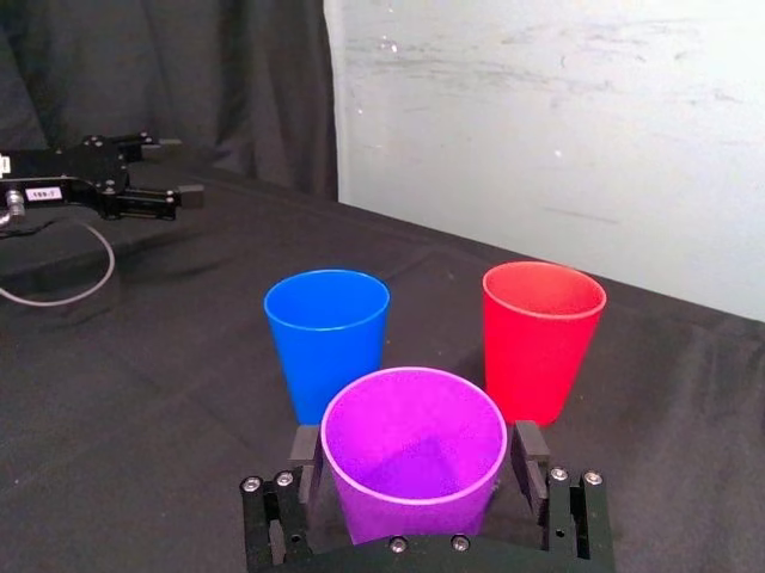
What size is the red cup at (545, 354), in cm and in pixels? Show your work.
Real span ~ 9.4 cm
Opposite edges: (545, 263), (545, 424)
Apparent span = 424 - 263 = 161 px
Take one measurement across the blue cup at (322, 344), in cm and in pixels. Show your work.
Real span ~ 5.6 cm
Opposite edges: (280, 357), (385, 326)
Apparent span = sqrt((385 - 280)**2 + (357 - 326)**2) = 109 px
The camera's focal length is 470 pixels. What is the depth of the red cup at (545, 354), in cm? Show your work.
Distance from the camera = focal length * real span / apparent span = 470 * 9.4 / 161 = 27.4 cm
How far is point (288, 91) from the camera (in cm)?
88.4
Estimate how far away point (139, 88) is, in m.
0.757
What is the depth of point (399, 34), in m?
0.799
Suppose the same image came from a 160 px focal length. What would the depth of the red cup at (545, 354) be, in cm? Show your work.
Distance from the camera = focal length * real span / apparent span = 160 * 9.4 / 161 = 9.3 cm
